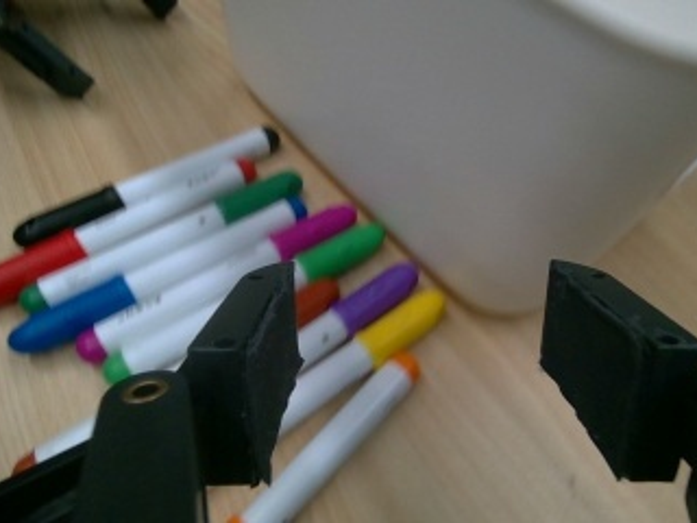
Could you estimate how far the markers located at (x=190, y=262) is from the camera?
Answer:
Approximately 218 millimetres.
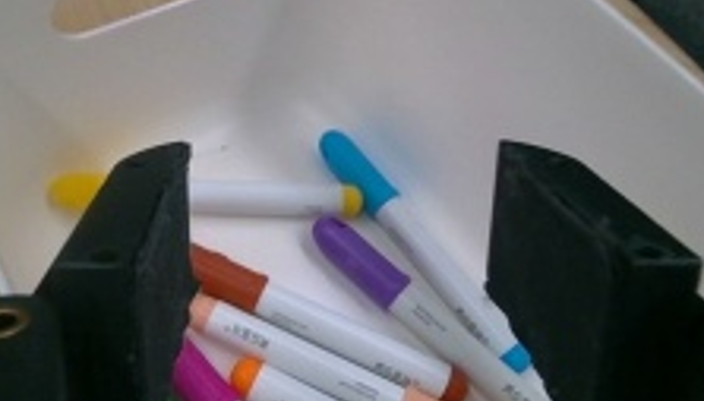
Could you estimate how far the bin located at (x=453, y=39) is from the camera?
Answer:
Approximately 266 millimetres.
